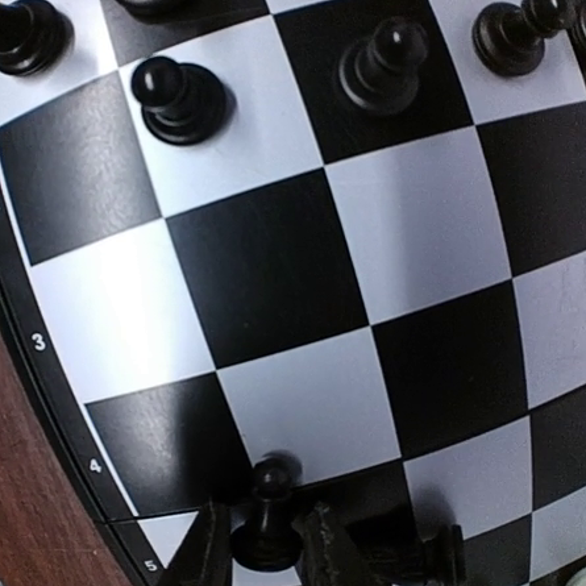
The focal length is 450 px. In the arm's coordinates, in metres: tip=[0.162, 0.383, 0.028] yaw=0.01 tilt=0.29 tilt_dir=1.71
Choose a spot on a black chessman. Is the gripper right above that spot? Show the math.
Black chessman: pixel (379, 66)
Where the gripper would land: (266, 520)
Gap right in the image ≈ 0.019 m
Gap up in the image ≈ 0.090 m
Image right, in the arm's axes = (cos(yaw), sin(yaw)) = (cos(0.01), sin(0.01)) = (1.000, 0.010)
Image up, in the arm's axes = (-sin(yaw), cos(yaw)) = (-0.010, 1.000)
Move = gap right × image right + gap up × image up = 0.019 × (1.000, 0.010) + 0.090 × (-0.010, 1.000) = (0.018, 0.090) m
Target = tip + move = (0.162, 0.383) + (0.018, 0.090) = (0.180, 0.473) m
Distance to move = √(0.018² + 0.090²) = 0.092 m
Lined up (within 0.02 m)? 0.092 ≥ 0.02, so no
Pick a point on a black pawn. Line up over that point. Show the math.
Black pawn: pixel (508, 33)
Where the gripper would land: (266, 520)
Gap right in the image ≈ 0.046 m
Gap up in the image ≈ 0.102 m
Image right, in the arm's axes = (cos(yaw), sin(yaw)) = (cos(0.01), sin(0.01)) = (1.000, 0.010)
Image up, in the arm's axes = (-sin(yaw), cos(yaw)) = (-0.010, 1.000)
Move = gap right × image right + gap up × image up = 0.046 × (1.000, 0.010) + 0.102 × (-0.010, 1.000) = (0.045, 0.102) m
Target = tip + move = (0.162, 0.383) + (0.045, 0.102) = (0.207, 0.485) m
Distance to move = √(0.045² + 0.102²) = 0.111 m
Lined up to begin with (within 0.02 m)? 0.111 ≥ 0.02, so no
